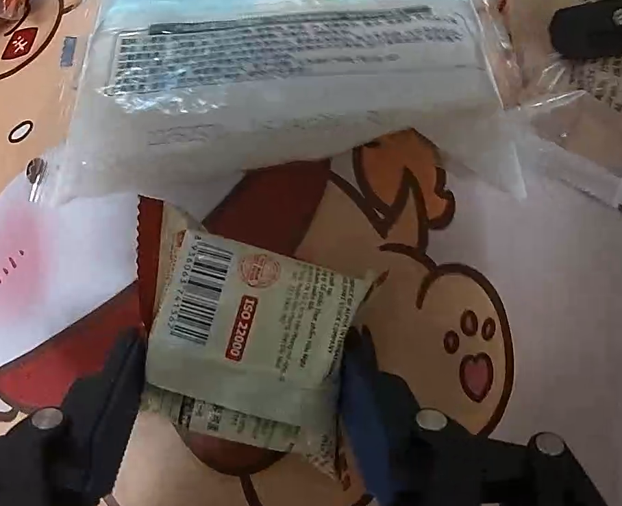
Does the camera see the spot at pixel x=346, y=272 from a shorter distance than the large blue-and-white packet at x=276, y=8? Answer: no
Any idea how far the small pale green snack packet at x=250, y=317 is from the spot at pixel x=504, y=199? [centimeters] Answer: 10.1cm
What's the camera's distance to the small pale green snack packet at x=250, y=317? [centimeters] Answer: 11.0cm
Please report how much more distance separates the camera from the spot at pixel x=504, y=199 than from the spot at pixel x=212, y=472. [centimeters] Answer: 2.6cm
Can you measure the large blue-and-white packet at x=276, y=8 to the spot at pixel x=212, y=472? [centimeters] Answer: 14.3cm
